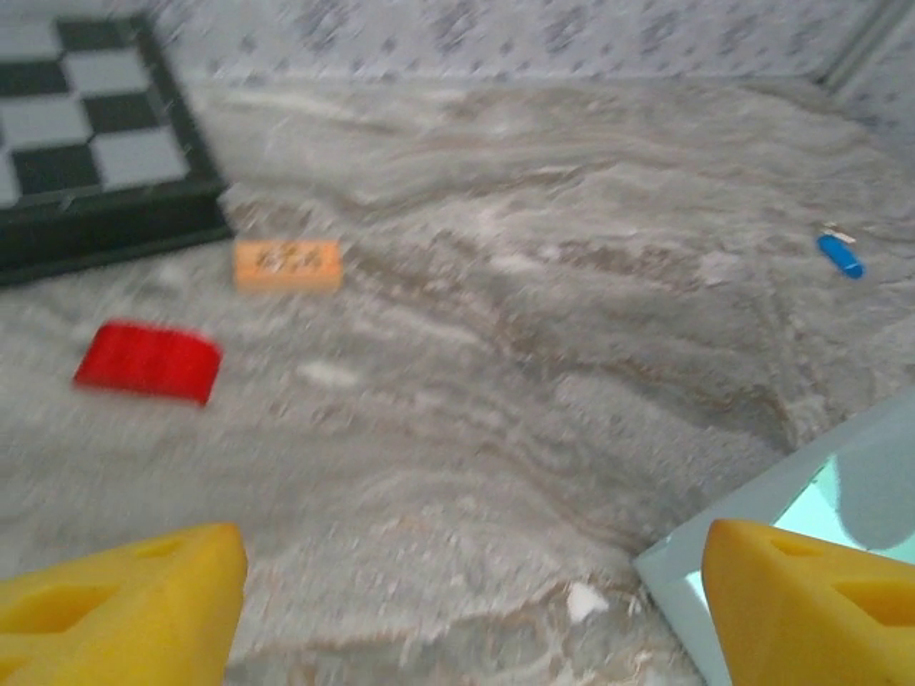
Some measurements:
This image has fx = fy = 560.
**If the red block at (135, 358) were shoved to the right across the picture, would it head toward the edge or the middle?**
The middle

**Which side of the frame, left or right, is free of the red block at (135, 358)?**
Right

